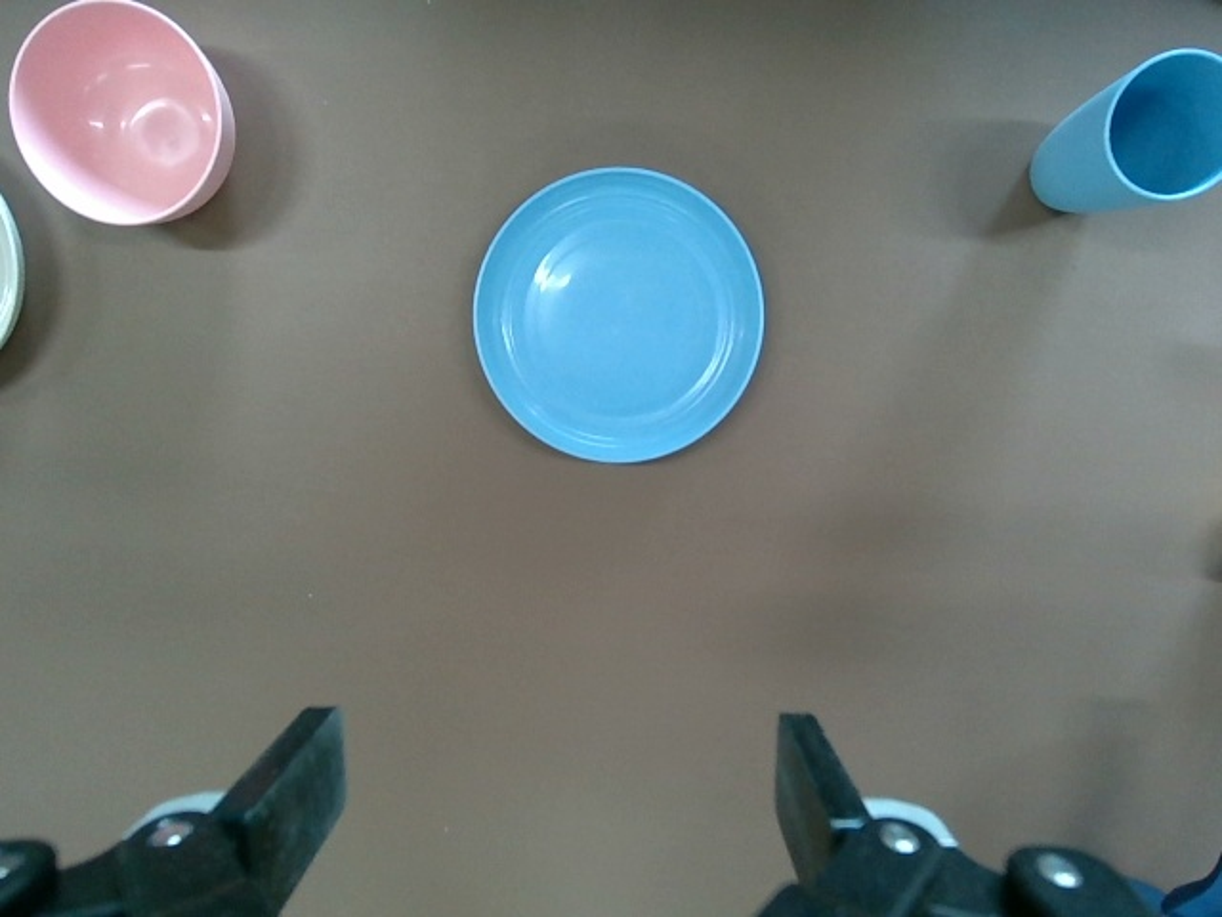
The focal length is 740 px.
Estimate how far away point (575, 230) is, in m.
0.516
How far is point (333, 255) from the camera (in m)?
0.529
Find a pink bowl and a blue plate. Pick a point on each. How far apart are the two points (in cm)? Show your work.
Pink bowl: at (121, 113), depth ≈ 50.5 cm
Blue plate: at (617, 291), depth ≈ 52.3 cm
Difference in the image plane ≈ 36.3 cm
Depth difference = 52.3 − 50.5 = 1.8 cm
Distance = √(difference in the image plane² + depth difference²) = √(36.3² + 1.8²) = 36.3 cm
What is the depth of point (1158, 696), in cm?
56.3
